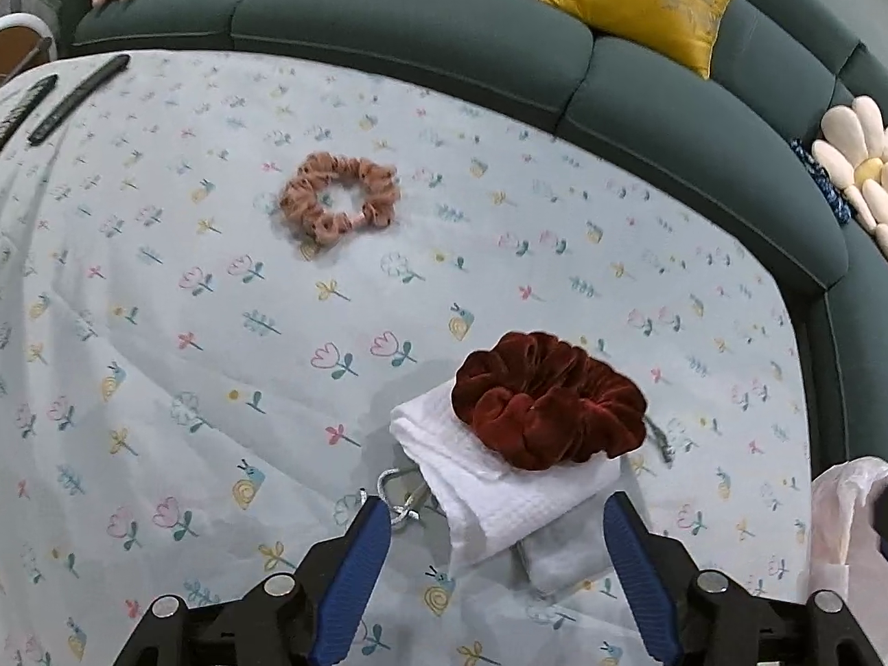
The real-world width of the brown scrunchie at column 541, row 403 is close to 3.0 inches.
Of the brown scrunchie at column 541, row 403 and the white plastic bag, the one farther from the camera is the white plastic bag.
